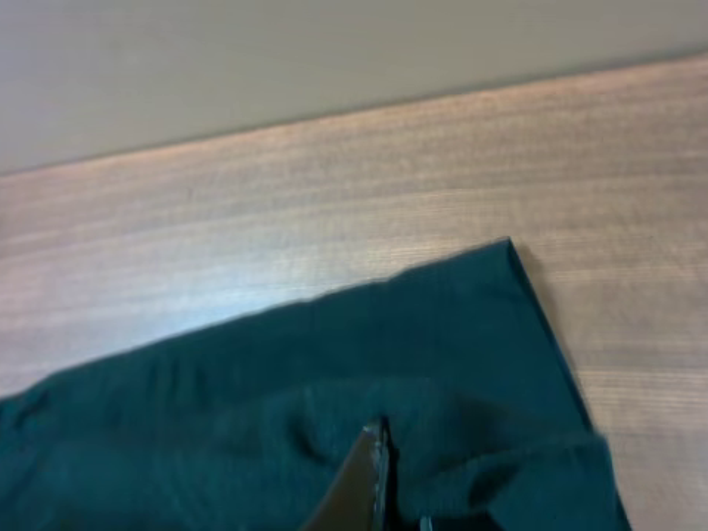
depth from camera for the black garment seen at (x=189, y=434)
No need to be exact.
Approximately 33 cm

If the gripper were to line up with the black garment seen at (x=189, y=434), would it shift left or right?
Left

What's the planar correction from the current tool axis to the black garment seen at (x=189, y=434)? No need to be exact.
Left by 15 cm, down by 17 cm

